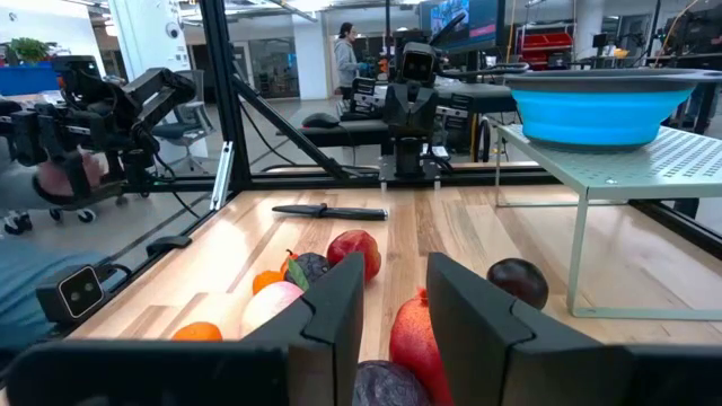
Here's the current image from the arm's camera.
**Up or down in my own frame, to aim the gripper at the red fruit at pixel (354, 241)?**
In the tool frame, pointing straight at the red fruit at pixel (354, 241) requires the gripper to move down.

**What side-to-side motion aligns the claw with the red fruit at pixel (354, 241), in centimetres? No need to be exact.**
Roughly 2 centimetres to the left.

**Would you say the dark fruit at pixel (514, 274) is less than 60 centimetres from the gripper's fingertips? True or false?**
True

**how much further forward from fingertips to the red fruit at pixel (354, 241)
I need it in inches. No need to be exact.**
The red fruit at pixel (354, 241) is 11 inches ahead.

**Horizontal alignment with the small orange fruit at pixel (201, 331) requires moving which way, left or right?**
The answer is left.

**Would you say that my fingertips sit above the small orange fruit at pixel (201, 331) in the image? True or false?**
True.

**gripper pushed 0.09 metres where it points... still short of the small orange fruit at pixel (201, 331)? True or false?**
True

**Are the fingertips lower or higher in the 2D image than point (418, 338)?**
The fingertips are higher in the 2D image.

